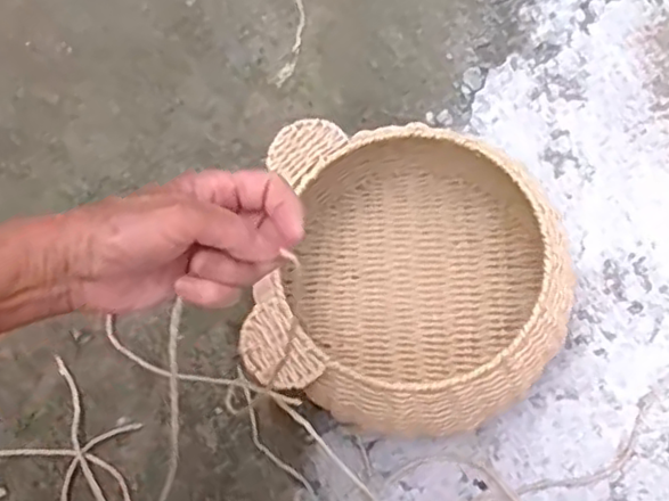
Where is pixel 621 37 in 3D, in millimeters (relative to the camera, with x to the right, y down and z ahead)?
(357, -266, 907)

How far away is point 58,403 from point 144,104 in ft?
1.182

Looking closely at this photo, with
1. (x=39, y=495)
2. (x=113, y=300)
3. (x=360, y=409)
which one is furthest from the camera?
(x=39, y=495)

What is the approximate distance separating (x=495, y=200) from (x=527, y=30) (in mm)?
249

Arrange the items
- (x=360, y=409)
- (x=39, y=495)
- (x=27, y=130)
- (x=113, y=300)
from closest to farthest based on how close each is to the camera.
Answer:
(x=113, y=300) < (x=360, y=409) < (x=39, y=495) < (x=27, y=130)

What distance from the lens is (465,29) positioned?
2.988 ft

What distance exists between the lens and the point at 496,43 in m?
0.901

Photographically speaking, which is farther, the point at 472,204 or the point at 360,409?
the point at 472,204

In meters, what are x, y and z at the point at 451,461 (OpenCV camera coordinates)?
(0.120, 0.216, 0.741)

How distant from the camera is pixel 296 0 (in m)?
0.917

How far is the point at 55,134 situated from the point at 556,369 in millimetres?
629

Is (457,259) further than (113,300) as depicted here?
Yes

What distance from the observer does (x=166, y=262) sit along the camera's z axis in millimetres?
377

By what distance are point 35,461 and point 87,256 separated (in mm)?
479

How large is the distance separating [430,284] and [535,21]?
0.377 meters

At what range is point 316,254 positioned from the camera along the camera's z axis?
80.2cm

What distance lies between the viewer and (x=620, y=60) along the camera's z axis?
0.897 meters

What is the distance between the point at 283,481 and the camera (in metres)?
0.750

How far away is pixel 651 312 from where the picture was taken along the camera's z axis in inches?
31.15

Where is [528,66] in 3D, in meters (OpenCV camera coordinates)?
(0.237, -0.225, 0.889)

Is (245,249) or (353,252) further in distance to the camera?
(353,252)

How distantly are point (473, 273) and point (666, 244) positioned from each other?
22.5 cm

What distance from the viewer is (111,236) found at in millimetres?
356
